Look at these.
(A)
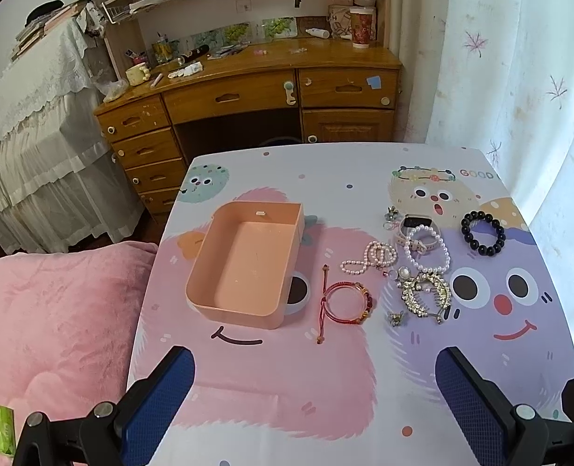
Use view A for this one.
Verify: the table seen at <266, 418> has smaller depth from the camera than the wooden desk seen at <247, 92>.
Yes.

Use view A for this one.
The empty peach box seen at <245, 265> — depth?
41.6 cm.

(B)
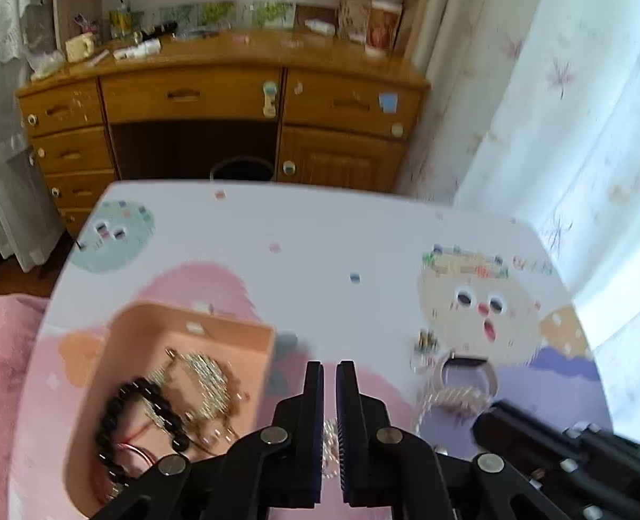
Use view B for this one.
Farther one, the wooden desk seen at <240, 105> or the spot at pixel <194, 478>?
The wooden desk seen at <240, 105>.

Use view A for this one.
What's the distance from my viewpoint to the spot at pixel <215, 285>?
39.8 cm.

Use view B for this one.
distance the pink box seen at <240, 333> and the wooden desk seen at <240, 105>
66.9 cm.

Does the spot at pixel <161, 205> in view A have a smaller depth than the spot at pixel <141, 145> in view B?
No.

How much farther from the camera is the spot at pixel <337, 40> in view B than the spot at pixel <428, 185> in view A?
39.5 cm.

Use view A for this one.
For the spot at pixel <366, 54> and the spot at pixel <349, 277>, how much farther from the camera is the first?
47.6 cm.

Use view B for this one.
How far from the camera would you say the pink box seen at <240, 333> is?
24.6 cm.

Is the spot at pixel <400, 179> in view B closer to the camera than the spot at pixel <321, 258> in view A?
No.

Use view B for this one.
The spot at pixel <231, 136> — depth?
109.9 cm.

